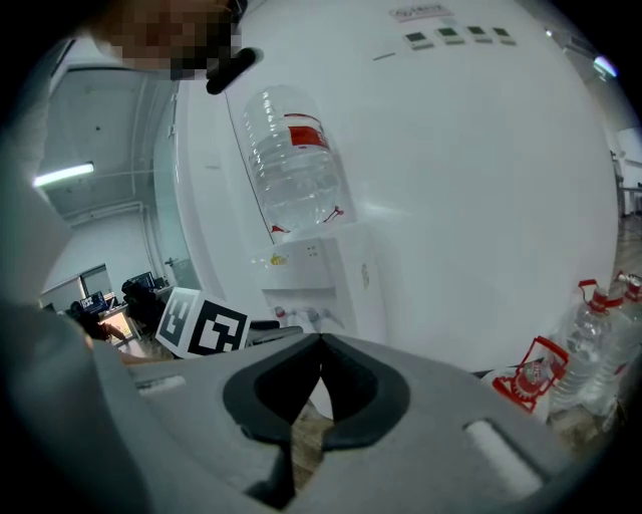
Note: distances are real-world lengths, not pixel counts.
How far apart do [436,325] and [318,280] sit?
20.54 inches

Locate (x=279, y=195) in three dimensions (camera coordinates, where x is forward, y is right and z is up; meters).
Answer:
(0.357, -0.109, 0.155)

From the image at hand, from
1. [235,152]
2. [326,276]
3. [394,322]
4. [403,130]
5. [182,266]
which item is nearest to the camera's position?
[326,276]

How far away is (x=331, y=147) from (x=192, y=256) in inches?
32.56

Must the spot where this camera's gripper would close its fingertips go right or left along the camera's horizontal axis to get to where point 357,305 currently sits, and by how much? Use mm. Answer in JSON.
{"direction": "right", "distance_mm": 83}

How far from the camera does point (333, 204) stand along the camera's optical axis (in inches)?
15.63

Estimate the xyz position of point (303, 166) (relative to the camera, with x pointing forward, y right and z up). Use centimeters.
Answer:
(32.9, -4.6, 21.8)

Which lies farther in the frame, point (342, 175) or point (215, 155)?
point (215, 155)

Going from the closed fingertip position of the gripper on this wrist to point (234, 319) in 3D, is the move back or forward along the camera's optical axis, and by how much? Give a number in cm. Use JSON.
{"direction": "forward", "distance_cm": 4.2}

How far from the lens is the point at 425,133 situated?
33.0 centimetres

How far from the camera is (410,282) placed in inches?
19.05

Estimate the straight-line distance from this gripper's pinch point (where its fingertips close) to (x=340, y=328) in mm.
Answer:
288

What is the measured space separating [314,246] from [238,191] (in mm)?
748

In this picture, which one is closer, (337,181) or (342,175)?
(337,181)

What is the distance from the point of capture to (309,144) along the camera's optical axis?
32.5 centimetres

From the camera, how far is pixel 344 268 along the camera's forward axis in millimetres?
276

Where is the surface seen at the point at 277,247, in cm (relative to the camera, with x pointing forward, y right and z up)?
(33.3, -10.2, 2.1)

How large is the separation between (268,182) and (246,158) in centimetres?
52.4

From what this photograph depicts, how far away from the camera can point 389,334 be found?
0.574m

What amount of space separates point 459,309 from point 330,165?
2.102 ft

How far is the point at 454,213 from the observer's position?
362 mm

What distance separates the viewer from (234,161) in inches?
27.95

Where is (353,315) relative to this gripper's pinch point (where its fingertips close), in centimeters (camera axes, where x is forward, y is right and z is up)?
(19.4, 7.2, -7.0)

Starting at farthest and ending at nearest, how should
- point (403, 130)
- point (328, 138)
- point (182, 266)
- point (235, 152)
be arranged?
1. point (182, 266)
2. point (235, 152)
3. point (328, 138)
4. point (403, 130)

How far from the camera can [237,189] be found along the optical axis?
752 mm

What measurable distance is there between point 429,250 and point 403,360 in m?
0.482

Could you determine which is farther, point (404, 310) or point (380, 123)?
point (404, 310)
